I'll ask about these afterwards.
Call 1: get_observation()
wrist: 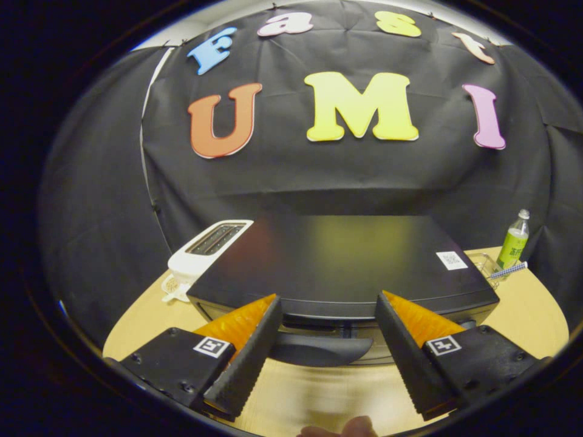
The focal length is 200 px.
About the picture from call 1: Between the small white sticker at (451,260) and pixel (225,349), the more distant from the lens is the small white sticker at (451,260).
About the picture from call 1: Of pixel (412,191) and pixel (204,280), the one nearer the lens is pixel (204,280).
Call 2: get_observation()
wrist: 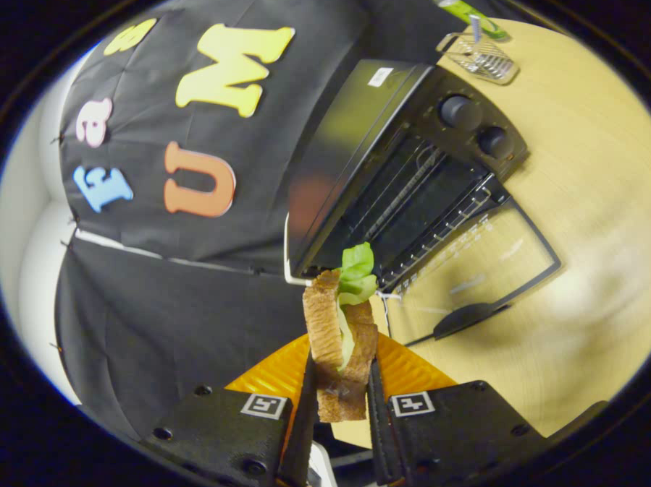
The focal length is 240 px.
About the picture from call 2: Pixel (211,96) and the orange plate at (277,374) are 76.2 cm apart.
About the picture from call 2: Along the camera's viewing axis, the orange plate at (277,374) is 8.9 cm out.
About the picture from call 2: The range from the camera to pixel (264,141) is 62.1 cm.
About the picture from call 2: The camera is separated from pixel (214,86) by 47.8 cm.
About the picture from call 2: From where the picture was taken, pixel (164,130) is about 56.0 cm away.
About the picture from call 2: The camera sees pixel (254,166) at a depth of 68.5 cm.
